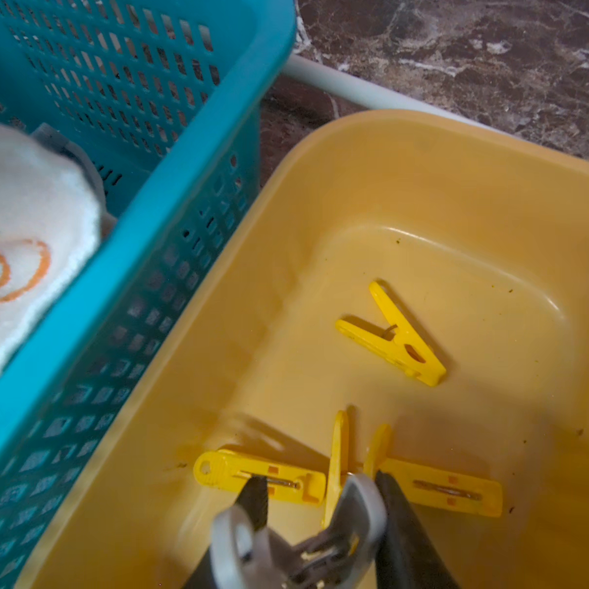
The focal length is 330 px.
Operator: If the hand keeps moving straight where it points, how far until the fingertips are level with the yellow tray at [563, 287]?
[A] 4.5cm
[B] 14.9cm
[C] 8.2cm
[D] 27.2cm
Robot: C
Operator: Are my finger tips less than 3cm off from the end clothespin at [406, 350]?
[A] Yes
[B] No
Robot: B
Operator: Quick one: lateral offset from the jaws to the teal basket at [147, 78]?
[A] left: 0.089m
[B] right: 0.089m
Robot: A
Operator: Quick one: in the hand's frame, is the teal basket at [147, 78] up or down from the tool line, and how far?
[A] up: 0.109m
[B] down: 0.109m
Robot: A
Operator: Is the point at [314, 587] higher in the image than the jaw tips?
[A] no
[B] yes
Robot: A
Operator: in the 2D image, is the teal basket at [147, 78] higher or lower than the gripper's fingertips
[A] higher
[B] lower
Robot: A
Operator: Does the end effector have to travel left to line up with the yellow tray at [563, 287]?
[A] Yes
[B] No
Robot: B
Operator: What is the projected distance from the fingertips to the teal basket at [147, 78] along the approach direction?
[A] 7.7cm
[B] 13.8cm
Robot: B
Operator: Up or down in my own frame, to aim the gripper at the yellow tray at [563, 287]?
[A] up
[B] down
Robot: A
